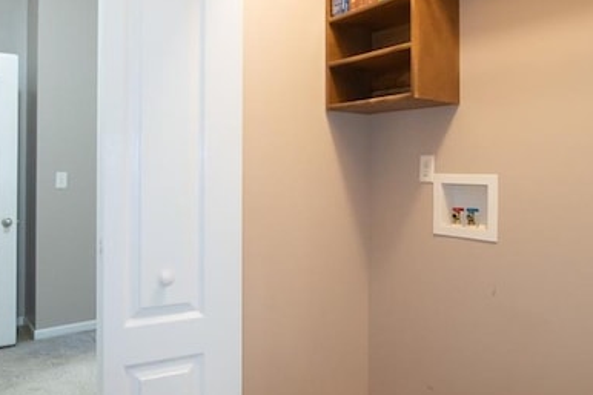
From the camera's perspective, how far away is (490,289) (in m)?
2.03

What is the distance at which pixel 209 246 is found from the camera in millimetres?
1532

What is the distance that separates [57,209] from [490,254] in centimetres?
327

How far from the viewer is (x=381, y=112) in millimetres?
2443

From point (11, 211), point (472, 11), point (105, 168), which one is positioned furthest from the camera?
point (11, 211)

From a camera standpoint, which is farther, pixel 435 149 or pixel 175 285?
pixel 435 149

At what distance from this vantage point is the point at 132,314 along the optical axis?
1.42m

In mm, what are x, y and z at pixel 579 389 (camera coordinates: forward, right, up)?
(1756, 954, -647)

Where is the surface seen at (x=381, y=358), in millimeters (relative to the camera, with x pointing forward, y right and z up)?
(2496, 406, -771)

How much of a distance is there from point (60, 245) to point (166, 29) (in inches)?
121

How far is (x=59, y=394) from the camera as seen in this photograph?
2.93 m

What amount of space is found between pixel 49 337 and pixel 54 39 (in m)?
2.24

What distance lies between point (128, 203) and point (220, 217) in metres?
0.27

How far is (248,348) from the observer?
7.25ft

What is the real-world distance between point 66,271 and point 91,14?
6.58 feet

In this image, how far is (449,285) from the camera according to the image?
85.7 inches

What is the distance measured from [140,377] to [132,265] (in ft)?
1.00

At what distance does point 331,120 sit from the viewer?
2.42 meters

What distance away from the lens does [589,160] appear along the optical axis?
5.70ft

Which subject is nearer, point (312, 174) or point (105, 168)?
point (105, 168)

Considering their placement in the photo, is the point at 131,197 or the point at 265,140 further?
the point at 265,140

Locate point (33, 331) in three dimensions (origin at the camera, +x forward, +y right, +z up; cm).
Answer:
(400, -201, -102)

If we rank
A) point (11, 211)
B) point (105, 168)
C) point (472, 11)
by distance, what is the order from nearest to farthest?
point (105, 168) < point (472, 11) < point (11, 211)
